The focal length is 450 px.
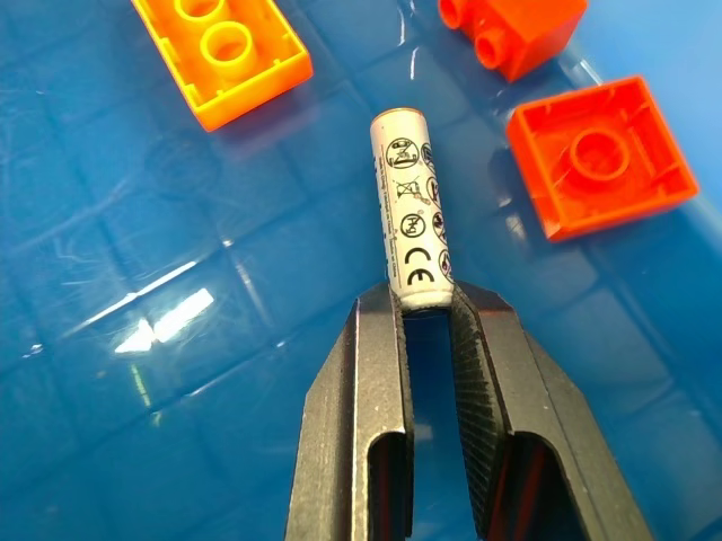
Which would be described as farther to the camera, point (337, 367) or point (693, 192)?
point (693, 192)

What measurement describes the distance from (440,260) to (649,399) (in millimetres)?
59

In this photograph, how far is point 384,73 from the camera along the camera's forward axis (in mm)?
129

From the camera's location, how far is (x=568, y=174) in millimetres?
105

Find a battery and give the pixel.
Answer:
(410, 223)

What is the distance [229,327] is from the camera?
0.11 m

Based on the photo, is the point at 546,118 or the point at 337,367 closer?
the point at 337,367

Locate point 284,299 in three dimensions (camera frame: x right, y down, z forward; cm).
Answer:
(-1.8, 0.8, 11.5)

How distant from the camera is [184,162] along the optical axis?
12.8 cm

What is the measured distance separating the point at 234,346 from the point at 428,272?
5.3cm

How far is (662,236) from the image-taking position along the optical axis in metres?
0.11

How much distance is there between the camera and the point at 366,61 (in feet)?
0.43

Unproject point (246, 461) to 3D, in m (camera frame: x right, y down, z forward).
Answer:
(-0.026, 0.046, 0.106)

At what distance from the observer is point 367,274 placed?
11.5cm

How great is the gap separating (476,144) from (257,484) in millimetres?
103

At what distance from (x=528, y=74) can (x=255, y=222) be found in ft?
0.29

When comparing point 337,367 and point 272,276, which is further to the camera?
point 272,276

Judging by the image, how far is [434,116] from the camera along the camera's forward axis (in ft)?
0.41
